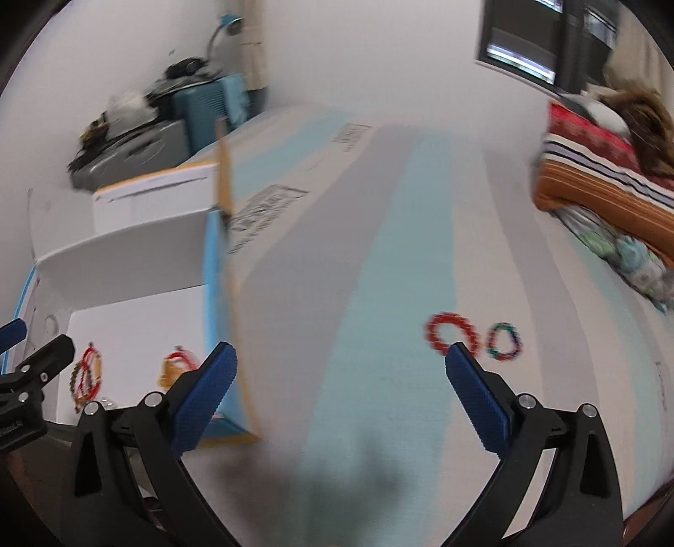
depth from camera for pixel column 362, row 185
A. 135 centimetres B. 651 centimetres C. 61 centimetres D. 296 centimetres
C.
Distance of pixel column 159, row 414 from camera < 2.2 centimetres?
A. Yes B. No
B.
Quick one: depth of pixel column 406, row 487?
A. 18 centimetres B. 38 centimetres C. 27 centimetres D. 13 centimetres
A.
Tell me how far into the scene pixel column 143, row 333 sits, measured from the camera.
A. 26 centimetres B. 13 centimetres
A.
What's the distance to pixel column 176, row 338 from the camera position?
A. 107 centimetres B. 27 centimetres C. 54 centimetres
B.
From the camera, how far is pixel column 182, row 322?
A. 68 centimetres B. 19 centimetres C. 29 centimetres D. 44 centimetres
C.
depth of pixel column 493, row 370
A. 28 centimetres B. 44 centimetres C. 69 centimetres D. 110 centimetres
A.
